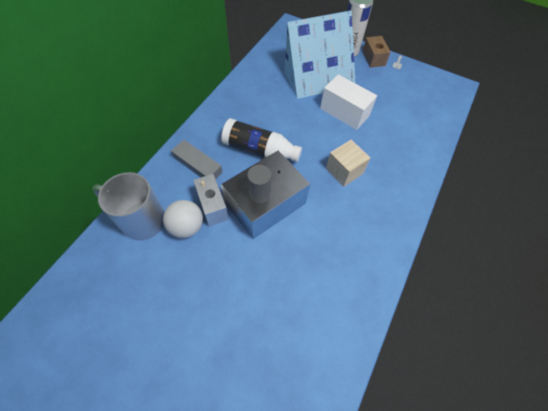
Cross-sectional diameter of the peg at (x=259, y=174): 0.037 m
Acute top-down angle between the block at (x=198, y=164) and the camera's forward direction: 55°
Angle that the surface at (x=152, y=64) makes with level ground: 90°
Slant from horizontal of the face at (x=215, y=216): 90°
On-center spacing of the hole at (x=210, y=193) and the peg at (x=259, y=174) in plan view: 0.090 m
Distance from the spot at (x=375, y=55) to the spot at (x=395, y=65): 0.070 m
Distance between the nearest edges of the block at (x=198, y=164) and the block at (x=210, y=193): 0.013 m
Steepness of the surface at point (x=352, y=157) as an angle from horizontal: 0°
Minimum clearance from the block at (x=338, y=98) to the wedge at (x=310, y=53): 0.016 m
